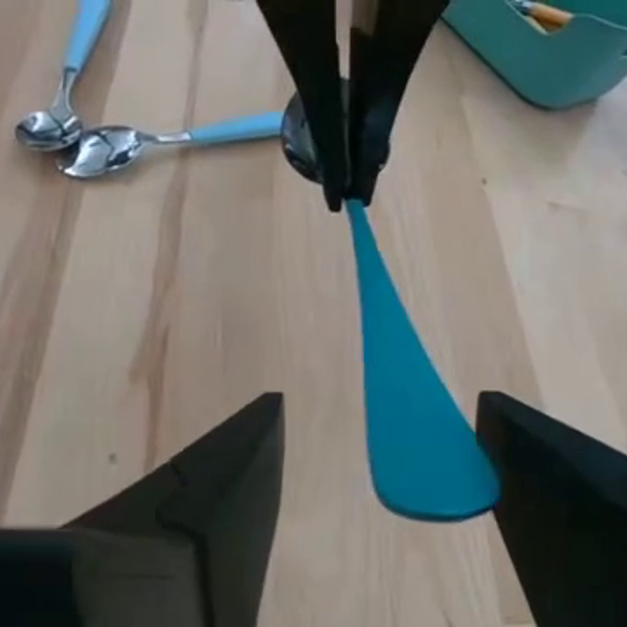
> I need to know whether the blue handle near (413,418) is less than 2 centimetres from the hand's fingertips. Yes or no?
Yes
